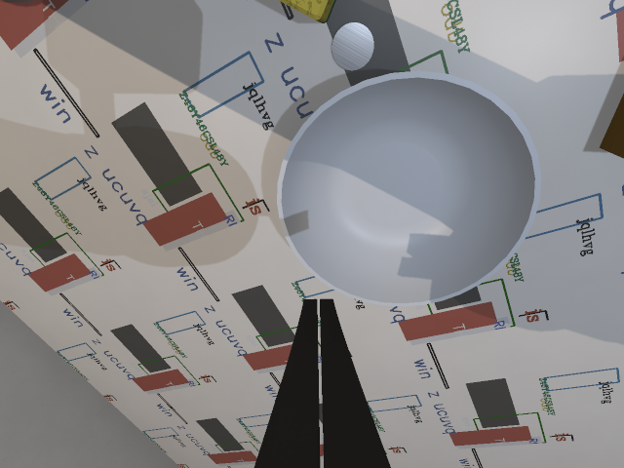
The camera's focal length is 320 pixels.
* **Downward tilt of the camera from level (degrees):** 59
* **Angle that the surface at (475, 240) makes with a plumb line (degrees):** 40
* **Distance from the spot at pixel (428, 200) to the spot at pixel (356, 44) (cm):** 11.2
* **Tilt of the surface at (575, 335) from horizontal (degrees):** 0
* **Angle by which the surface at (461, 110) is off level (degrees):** 52
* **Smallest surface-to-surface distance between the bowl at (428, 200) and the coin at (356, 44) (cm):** 2.6
